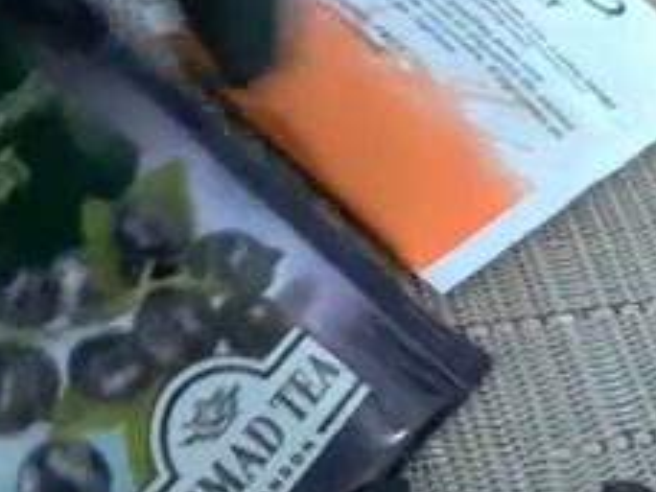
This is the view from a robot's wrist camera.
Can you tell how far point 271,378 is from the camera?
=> 9.8 cm.
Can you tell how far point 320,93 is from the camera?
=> 13.1 cm.
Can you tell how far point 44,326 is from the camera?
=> 9.7 cm.
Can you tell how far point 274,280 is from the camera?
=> 10.4 cm.
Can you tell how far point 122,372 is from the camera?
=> 9.6 cm.
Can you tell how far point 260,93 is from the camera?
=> 13.0 cm.
